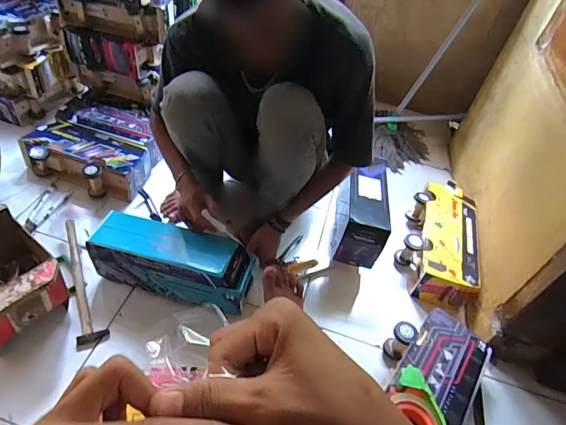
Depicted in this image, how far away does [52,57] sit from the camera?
48.55 inches

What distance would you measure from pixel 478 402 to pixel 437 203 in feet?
1.706

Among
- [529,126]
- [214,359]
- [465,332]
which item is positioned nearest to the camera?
[214,359]

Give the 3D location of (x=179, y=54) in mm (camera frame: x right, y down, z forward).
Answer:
(-216, -328, 790)

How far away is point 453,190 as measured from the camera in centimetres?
119.1

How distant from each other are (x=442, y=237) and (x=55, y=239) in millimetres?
1008

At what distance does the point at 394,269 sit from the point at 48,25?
1329mm

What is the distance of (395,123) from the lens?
1.547 m

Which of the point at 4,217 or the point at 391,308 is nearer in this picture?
the point at 4,217

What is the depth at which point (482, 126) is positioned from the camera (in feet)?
4.315

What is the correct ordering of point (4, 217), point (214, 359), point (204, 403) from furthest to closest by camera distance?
point (4, 217) > point (214, 359) > point (204, 403)

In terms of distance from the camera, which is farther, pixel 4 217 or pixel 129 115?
pixel 129 115

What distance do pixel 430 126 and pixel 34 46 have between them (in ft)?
4.909

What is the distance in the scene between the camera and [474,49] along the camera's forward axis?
1.537m

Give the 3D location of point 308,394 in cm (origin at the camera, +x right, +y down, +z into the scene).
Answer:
(1.3, 9.6, 20.8)

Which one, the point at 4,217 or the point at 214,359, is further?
the point at 4,217

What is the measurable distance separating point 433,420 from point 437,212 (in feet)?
1.980

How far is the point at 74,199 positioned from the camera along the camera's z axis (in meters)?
1.055

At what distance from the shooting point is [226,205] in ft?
3.842

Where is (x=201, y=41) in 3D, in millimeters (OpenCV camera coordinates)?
(-169, -353, 789)

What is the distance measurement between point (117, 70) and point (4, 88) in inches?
13.85

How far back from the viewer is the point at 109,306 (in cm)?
88.0

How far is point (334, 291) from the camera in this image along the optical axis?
1.065 m
